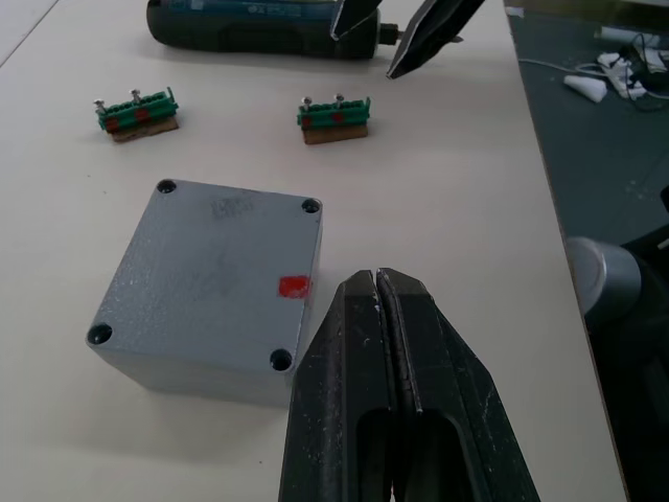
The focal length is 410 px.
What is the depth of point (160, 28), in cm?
30.2
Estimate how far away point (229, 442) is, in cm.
17.0
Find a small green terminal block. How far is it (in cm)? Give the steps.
Pixel: (338, 120)
Edges: (297, 122), (369, 115)
Span in the image = √((369 − 297)² + (122 − 115)²) = 72 px
True span ≈ 4.7 cm
Distance = focal length × true span ÷ span in the image = 410 × 4.7 ÷ 72 = 26.8 cm
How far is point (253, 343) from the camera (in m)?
0.14
